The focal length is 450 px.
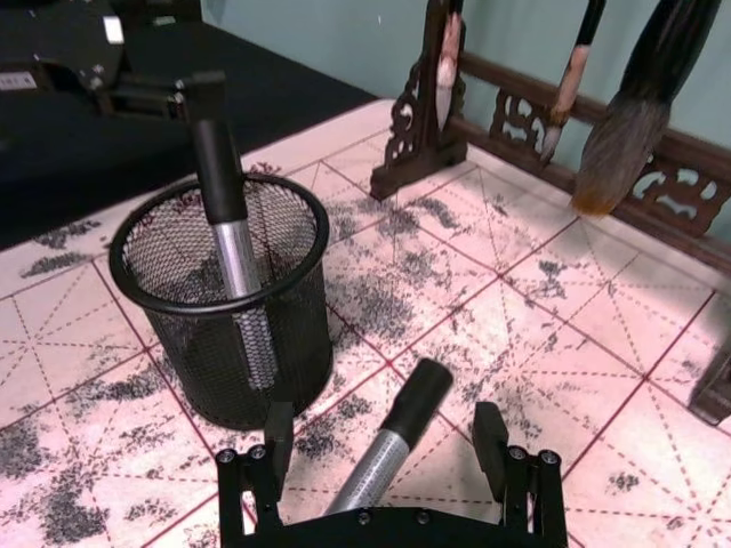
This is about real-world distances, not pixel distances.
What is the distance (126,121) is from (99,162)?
0.238 feet

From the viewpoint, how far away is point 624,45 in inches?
12.24

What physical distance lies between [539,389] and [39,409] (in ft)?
0.856

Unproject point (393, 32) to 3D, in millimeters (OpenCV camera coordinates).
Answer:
(31, -244, 451)

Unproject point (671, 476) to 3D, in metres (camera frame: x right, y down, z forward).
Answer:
(0.142, 0.093, 0.205)

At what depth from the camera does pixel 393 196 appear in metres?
0.360

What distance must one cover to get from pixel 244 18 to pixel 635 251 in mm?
580

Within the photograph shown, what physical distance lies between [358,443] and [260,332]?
0.082 metres

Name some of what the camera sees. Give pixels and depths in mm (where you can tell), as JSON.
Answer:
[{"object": "black mesh pen holder", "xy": [216, 354]}, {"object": "marker", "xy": [395, 427], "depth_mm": 207}]

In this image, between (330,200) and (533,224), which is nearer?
(533,224)

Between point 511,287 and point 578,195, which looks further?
point 511,287

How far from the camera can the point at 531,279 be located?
0.294 metres

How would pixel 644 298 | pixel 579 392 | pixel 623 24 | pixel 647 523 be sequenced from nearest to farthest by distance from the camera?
pixel 647 523, pixel 579 392, pixel 644 298, pixel 623 24

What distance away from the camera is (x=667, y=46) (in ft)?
0.611

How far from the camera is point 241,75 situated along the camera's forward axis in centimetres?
53.7

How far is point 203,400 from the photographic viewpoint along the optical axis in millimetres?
210

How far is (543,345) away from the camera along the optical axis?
0.845 ft

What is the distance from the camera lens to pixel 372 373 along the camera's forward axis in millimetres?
245
